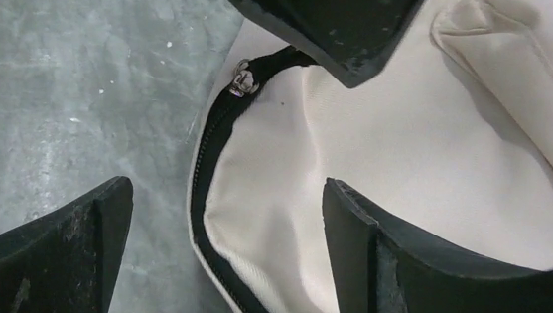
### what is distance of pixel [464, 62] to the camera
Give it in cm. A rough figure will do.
Somewhere near 21 cm.

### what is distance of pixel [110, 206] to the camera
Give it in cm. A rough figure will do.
Somewhere near 13 cm.

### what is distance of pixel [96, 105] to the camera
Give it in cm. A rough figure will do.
Somewhere near 22 cm.

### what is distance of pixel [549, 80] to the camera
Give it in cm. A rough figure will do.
Somewhere near 19 cm.

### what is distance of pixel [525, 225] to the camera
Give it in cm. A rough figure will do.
Somewhere near 19 cm.

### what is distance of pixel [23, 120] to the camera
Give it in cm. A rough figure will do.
Somewhere near 21 cm.

